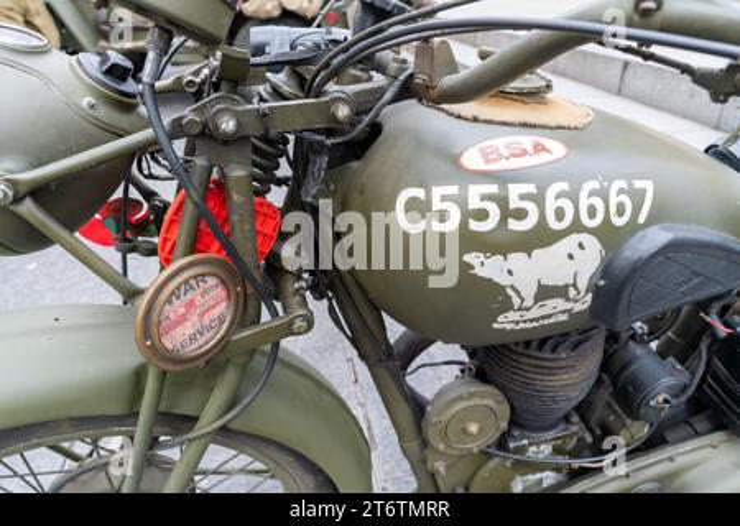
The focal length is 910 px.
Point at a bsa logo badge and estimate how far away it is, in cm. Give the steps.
Position in the image: (512, 153)
Edge pixels: (461, 160), (566, 148)
Size in the image = sqrt((566 - 461)^2 + (160 - 148)^2) = 106 px
Actual size ≈ 10.0 cm
Depth = focal length * actual size / size in the image = 910 * 10.0 / 106 = 85.8 cm
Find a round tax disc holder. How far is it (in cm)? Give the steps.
Position in the image: (189, 313)
Edge pixels: (150, 362), (229, 262)
Size in the image = sqrt((229 - 150)^2 + (362 - 262)^2) = 127 px
Actual size ≈ 11.6 cm
Depth = focal length * actual size / size in the image = 910 * 11.6 / 127 = 83.1 cm
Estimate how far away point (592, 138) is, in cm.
89.2
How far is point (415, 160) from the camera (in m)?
0.857
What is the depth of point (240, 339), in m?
0.865
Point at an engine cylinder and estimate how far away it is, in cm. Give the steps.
Position in the image: (545, 375)
Edge pixels: (502, 390), (602, 355)
Size in the image = sqrt((602 - 502)^2 + (390 - 355)^2) = 106 px
Actual size ≈ 11.7 cm
Depth = focal length * actual size / size in the image = 910 * 11.7 / 106 = 100.4 cm
